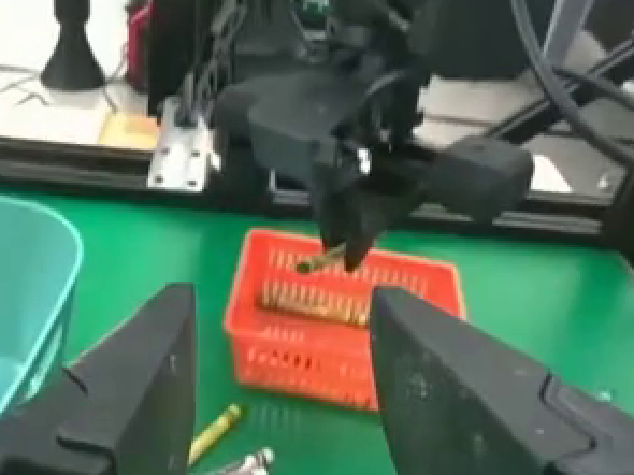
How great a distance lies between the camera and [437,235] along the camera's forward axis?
65.4 centimetres

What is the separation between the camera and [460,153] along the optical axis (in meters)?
0.368

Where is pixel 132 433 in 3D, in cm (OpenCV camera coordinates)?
(-1.7, 1.7, 6.2)

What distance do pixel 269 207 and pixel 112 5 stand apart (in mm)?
2851

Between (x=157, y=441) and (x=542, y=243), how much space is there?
0.639 m

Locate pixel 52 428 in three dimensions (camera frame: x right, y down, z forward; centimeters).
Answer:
(-2.4, 1.7, 6.1)

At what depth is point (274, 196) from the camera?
62.6 cm

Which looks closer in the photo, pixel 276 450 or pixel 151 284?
pixel 276 450

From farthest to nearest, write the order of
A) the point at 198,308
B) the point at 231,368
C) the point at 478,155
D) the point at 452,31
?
the point at 198,308 > the point at 231,368 > the point at 478,155 > the point at 452,31

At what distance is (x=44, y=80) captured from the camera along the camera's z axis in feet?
8.516

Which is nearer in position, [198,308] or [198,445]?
[198,445]

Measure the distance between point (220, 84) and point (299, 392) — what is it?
253 mm

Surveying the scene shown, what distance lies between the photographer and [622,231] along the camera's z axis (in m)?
0.672

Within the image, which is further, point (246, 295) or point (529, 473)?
point (246, 295)

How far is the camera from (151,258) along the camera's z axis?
1.805ft

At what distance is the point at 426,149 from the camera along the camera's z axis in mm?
386

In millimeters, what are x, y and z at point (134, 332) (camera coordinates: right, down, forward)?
(-23, 12, 84)

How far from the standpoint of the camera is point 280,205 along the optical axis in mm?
623

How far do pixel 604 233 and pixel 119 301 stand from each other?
1.470 ft

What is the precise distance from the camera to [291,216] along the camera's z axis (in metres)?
0.631

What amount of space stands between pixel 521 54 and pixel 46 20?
3.219 m

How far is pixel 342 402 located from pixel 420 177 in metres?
0.165

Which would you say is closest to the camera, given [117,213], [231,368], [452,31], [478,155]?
[452,31]
